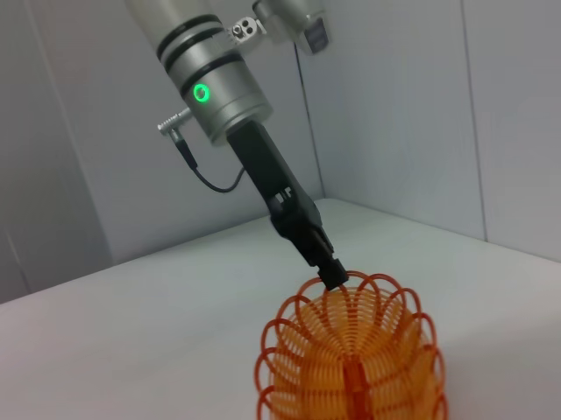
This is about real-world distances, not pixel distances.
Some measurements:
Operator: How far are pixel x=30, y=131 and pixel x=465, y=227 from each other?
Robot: about 83.3cm
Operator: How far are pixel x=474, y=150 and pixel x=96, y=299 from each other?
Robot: about 54.8cm
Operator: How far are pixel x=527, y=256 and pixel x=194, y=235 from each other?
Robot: about 55.1cm
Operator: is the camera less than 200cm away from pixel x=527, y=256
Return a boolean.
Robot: true
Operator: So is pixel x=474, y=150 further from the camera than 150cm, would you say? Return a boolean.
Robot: false
